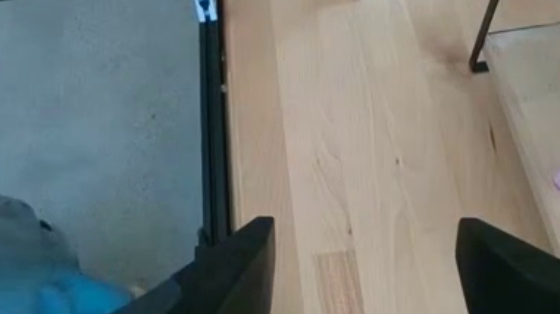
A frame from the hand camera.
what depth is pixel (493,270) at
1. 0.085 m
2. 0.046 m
1
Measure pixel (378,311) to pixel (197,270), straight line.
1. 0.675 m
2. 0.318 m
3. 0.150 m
2
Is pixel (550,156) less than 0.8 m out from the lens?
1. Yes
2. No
1
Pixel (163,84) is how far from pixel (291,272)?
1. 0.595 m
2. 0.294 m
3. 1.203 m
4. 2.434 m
3
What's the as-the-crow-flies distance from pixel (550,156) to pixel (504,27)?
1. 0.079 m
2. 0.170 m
2
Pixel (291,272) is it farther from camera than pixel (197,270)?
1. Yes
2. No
1
